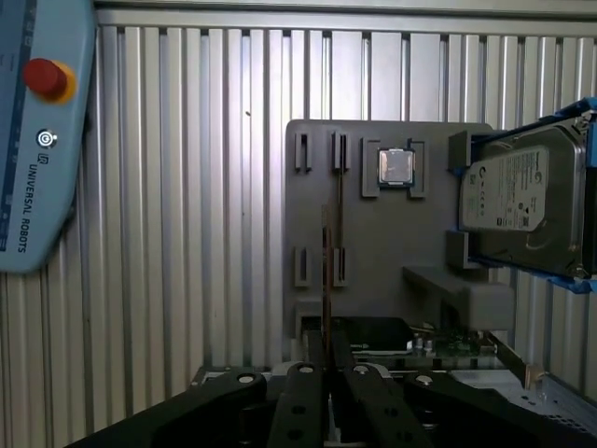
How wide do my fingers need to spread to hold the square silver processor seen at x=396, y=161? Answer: ~3.2 cm
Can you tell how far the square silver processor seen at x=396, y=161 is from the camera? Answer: ~34.8 cm
